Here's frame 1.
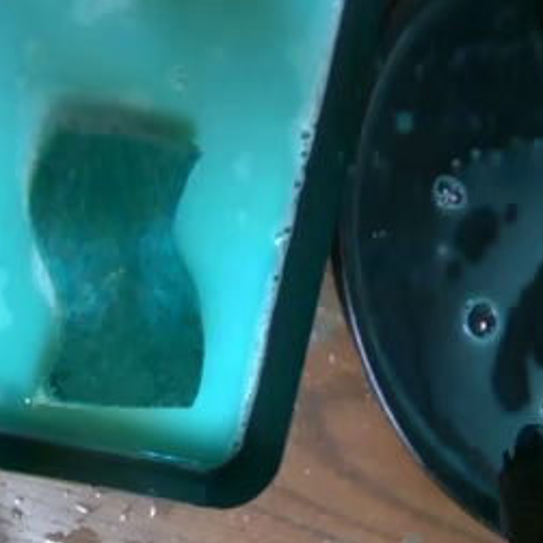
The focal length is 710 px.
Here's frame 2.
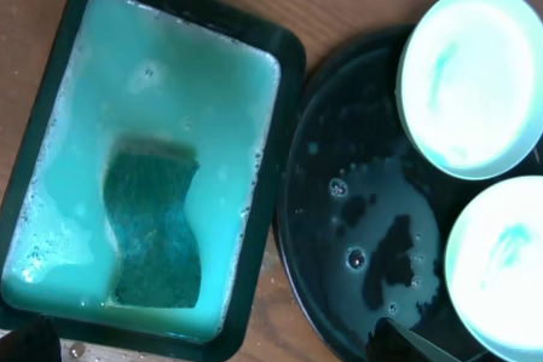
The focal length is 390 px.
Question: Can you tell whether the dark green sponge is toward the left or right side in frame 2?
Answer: Left

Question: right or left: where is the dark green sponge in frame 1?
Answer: Left

